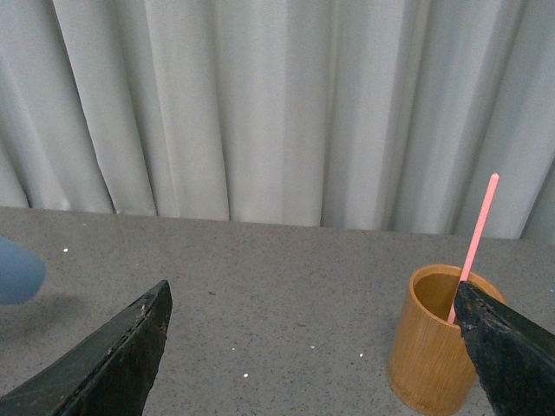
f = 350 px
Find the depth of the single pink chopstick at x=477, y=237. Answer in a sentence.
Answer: The range from the camera to the single pink chopstick at x=477, y=237 is 32.0 cm.
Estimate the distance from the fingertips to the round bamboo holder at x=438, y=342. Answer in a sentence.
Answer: The distance from the fingertips to the round bamboo holder at x=438, y=342 is 24.5 cm.
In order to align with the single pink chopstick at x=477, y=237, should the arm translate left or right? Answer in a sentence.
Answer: In the photo, the single pink chopstick at x=477, y=237 is found to the right of the gripper.
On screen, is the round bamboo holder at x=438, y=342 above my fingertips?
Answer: No.
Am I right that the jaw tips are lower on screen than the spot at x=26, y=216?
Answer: Yes.
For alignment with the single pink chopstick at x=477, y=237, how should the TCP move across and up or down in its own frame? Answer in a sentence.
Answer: The alignment correction needed for the single pink chopstick at x=477, y=237 in the gripper frame is 17.8 cm right and 11.1 cm down.
